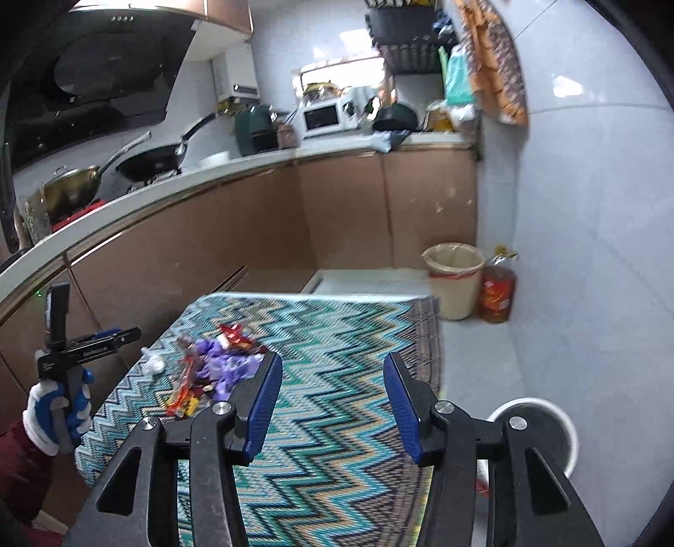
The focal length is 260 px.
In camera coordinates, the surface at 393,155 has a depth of 107.6 centimetres.
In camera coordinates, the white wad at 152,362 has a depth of 39.7 centimetres.
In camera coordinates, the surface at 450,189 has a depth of 108.0 centimetres.
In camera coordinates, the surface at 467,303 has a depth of 103.8 centimetres.
